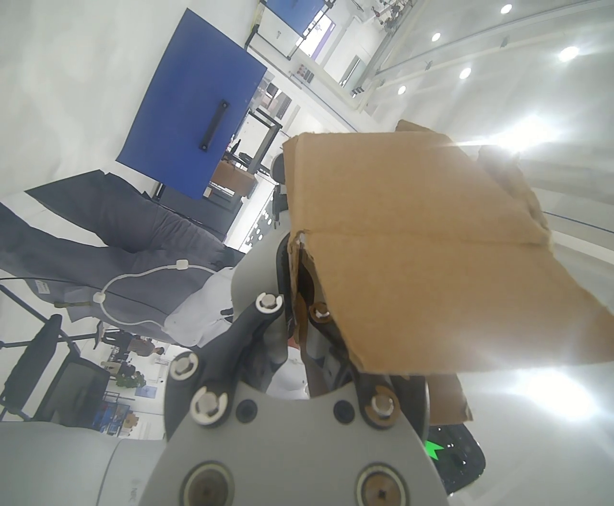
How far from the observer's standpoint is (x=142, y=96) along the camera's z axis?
1.466 ft

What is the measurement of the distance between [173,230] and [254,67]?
23.14 inches

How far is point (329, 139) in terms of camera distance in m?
0.11

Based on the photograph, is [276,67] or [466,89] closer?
[466,89]

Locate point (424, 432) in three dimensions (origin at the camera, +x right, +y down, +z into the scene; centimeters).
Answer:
(3.6, 5.1, 6.2)

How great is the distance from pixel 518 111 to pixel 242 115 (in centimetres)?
567.4

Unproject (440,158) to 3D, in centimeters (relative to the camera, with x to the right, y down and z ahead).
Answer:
(6.5, -4.3, 10.2)

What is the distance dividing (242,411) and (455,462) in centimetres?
63.1

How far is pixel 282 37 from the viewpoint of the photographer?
192.89 inches

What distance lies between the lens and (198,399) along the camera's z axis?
61mm

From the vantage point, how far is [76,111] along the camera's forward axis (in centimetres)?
27.4

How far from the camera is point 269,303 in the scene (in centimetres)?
8.7

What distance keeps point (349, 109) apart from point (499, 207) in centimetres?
757.1

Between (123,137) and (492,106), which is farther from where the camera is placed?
(492,106)

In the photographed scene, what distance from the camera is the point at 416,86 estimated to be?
552.2 centimetres

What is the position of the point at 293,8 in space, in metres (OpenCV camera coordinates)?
(-0.085, -4.495, 3.940)

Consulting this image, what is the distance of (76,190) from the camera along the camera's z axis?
0.69m

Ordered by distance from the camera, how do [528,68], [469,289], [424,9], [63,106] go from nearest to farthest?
[469,289], [63,106], [528,68], [424,9]

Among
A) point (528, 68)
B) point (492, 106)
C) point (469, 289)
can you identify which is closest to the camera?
point (469, 289)

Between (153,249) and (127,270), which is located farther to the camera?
(153,249)

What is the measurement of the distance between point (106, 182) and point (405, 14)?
7.65 meters

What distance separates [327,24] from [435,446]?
7713 millimetres

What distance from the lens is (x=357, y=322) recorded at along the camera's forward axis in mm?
72
